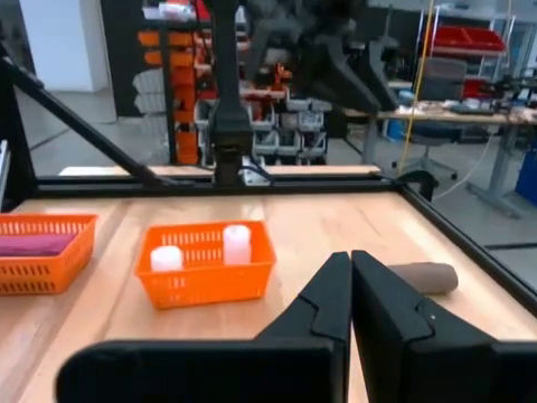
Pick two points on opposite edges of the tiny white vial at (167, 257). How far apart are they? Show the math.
Physical size ~ 3.2 cm
Opposite edges: (151, 259), (182, 257)
Size in pixels = sqrt((182 - 151)**2 + (259 - 257)**2) = 31 px
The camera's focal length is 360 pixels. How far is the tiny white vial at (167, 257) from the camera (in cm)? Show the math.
Distance = focal length * physical size / size in pixels = 360 * 3.2 / 31 = 37.2 cm
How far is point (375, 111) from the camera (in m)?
0.312
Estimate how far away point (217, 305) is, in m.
0.417
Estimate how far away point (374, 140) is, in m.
2.736
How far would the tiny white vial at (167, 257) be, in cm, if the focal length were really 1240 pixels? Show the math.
Distance = focal length * physical size / size in pixels = 1240 * 3.2 / 31 = 128.0 cm
